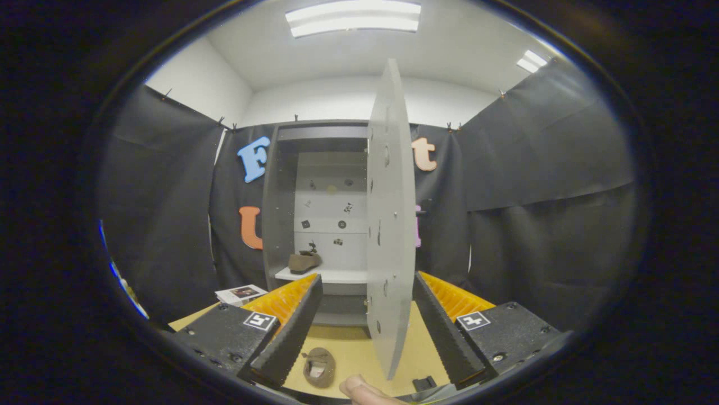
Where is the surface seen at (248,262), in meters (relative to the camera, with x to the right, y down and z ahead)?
(-0.662, 0.376, 0.824)

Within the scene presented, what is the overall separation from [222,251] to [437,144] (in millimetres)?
1477

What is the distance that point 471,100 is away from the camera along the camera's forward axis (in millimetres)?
1116

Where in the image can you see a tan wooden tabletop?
(353, 351)

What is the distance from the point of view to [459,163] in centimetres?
98.8

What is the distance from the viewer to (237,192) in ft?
2.85

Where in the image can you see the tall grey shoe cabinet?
[281,225]

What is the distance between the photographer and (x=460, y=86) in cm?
115.0

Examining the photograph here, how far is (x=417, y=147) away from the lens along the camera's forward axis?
3.102 ft

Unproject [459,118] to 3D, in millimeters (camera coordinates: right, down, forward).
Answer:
(713, -737, 1070)

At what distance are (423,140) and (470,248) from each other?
0.77m

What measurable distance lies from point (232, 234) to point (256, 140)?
67.3 centimetres

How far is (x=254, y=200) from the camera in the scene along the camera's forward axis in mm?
881

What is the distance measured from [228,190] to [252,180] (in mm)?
181

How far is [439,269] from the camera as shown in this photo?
0.89 meters

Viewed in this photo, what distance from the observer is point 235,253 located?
812mm
